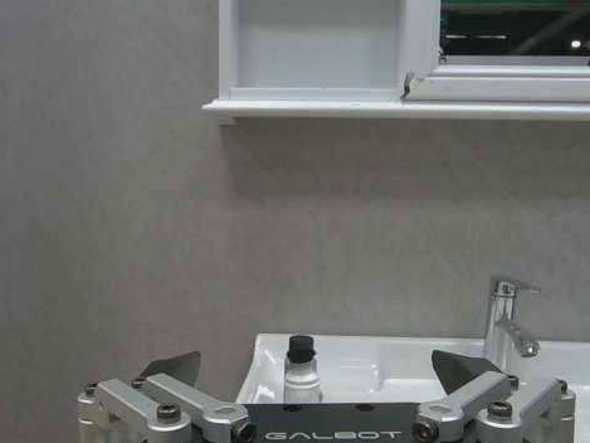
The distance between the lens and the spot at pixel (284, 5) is 83.9 cm.
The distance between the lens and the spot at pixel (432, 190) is 83.8 cm.
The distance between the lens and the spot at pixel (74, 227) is 87.3 cm.
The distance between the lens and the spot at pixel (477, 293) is 84.5 cm.
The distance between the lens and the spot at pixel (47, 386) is 89.4 cm.
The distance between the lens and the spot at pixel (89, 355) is 88.7 cm.
